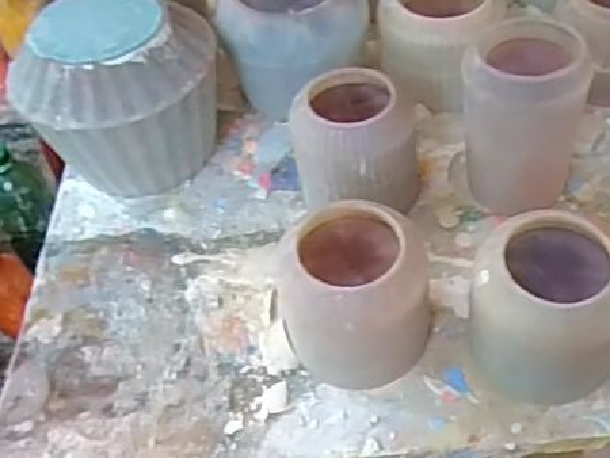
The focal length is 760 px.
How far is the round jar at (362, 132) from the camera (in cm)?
46.1
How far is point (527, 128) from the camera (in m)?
0.417
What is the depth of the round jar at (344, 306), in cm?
39.5
